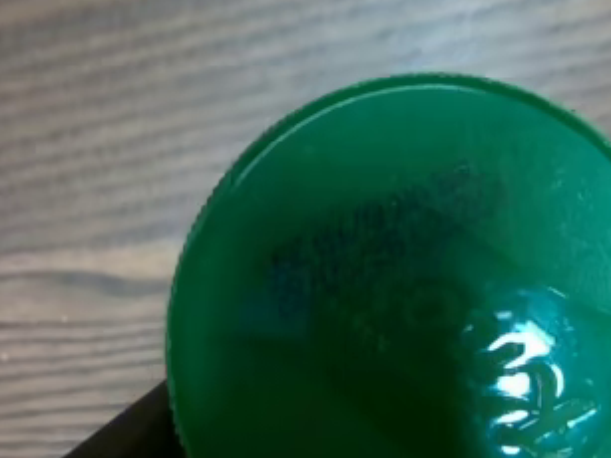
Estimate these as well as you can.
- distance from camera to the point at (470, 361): 8.2 cm.
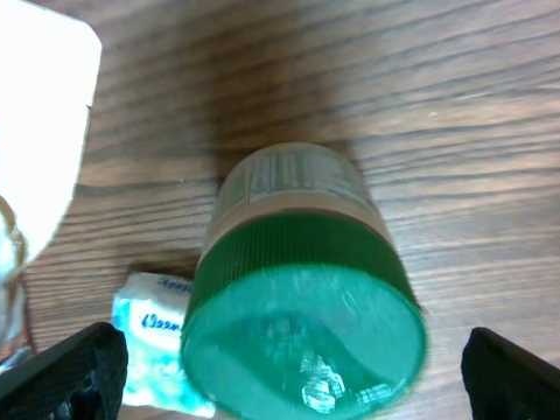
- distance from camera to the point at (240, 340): 9.4 cm.
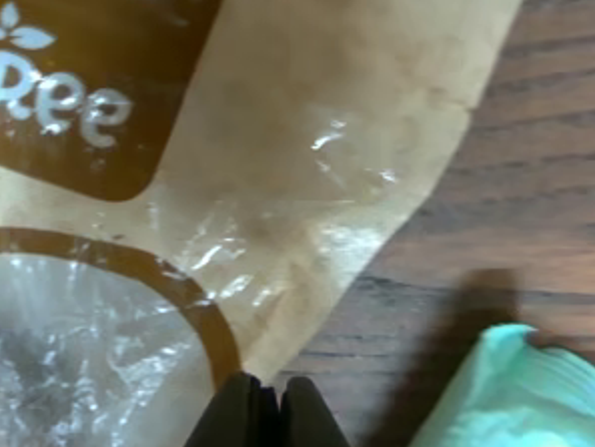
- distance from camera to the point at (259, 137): 10.7 cm.
